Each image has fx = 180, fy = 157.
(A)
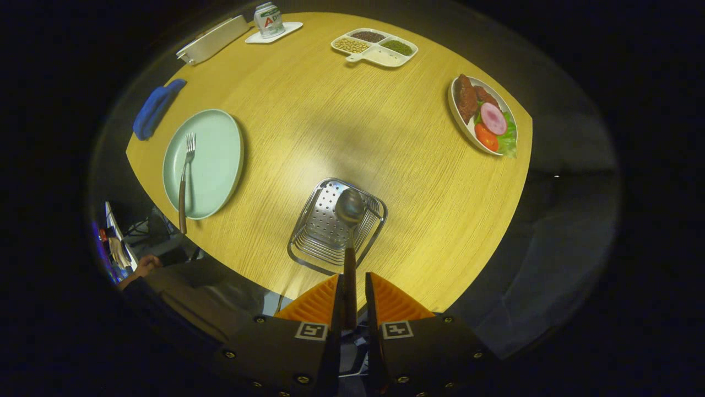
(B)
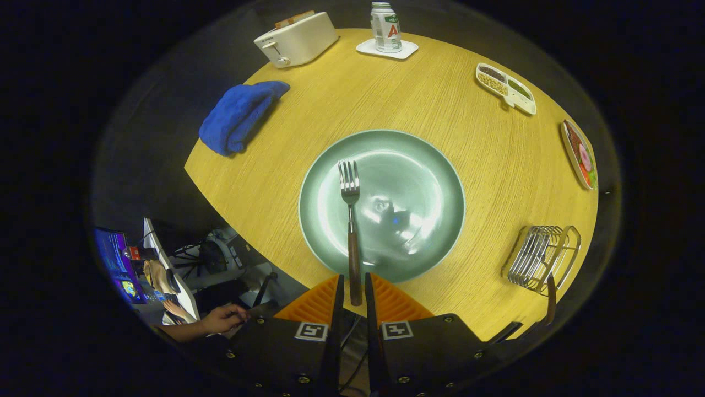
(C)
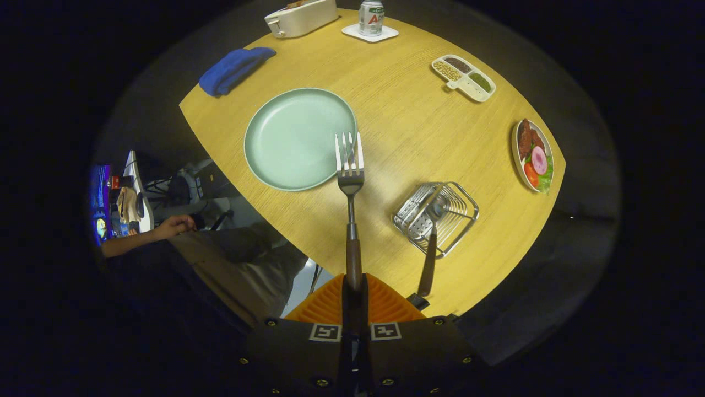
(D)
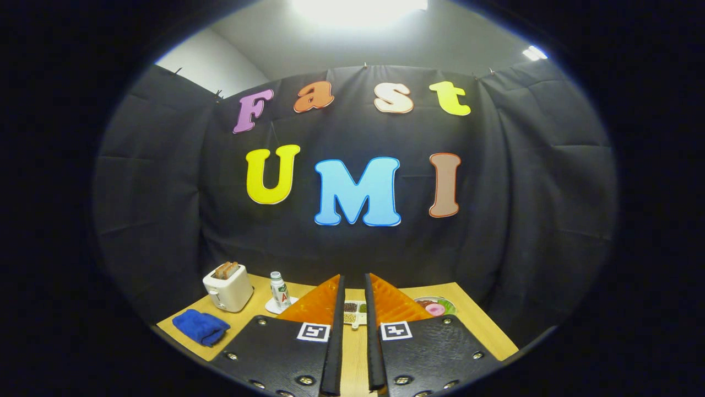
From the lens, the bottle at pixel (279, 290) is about 53.4 centimetres away.
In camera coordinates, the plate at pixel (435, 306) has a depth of 53.6 centimetres.
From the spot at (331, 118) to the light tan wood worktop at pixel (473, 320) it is 109.8 centimetres.
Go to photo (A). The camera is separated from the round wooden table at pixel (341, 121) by 25.2 centimetres.
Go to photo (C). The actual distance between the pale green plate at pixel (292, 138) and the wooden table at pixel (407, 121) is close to 21.2 centimetres.
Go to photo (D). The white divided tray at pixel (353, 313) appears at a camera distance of 55.9 centimetres.
